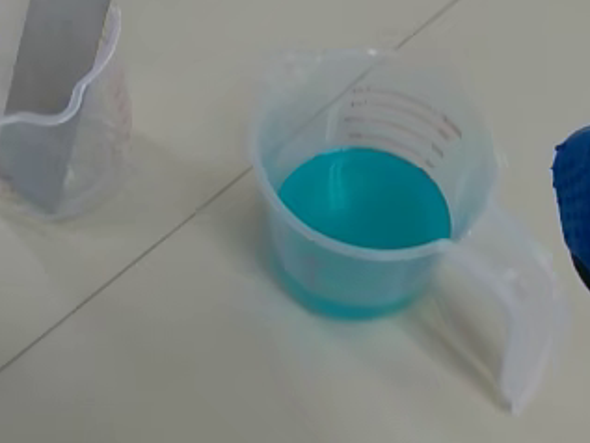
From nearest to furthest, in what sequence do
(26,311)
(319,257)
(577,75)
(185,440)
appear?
1. (319,257)
2. (185,440)
3. (26,311)
4. (577,75)

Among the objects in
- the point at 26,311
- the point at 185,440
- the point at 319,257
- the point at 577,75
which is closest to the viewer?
the point at 319,257

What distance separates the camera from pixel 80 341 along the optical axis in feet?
1.047

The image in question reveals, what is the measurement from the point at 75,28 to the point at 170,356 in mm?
146

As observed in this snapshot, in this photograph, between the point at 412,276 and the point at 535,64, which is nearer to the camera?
the point at 412,276

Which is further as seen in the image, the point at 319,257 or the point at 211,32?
the point at 211,32

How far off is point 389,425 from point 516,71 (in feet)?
0.677

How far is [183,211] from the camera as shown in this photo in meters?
0.352

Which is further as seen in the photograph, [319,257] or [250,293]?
[250,293]

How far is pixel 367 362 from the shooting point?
313 millimetres

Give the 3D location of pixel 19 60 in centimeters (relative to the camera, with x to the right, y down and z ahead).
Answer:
(-12.7, -7.4, 33.3)

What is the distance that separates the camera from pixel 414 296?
31.0 cm

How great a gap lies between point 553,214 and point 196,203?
0.562 feet

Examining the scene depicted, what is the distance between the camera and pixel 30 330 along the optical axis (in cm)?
32.2

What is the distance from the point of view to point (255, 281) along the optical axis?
33.2cm

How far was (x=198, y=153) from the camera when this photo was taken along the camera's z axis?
1.212ft

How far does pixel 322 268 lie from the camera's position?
27.0 centimetres

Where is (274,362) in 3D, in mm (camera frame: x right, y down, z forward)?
(-8, 58, 313)

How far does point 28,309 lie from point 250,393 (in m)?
0.104

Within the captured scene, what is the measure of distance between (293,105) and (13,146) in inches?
4.36

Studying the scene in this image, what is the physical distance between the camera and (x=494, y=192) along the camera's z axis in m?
0.257

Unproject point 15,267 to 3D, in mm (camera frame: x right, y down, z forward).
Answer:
(-126, 20, 338)
